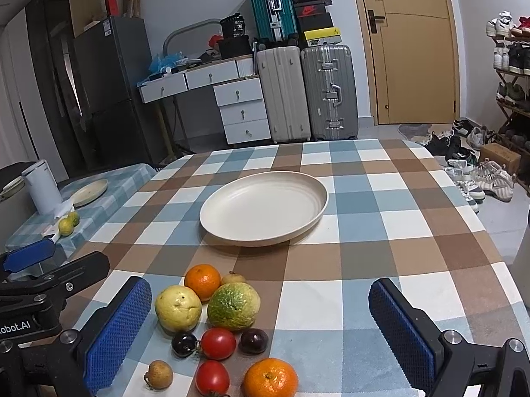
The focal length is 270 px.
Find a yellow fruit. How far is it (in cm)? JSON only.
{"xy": [65, 225], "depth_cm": 66.5}
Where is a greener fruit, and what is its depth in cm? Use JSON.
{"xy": [234, 303], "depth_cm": 22.7}
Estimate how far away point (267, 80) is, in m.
1.746
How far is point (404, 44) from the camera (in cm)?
181.0
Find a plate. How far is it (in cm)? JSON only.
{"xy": [263, 208], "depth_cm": 43.2}
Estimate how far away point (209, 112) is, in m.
2.358
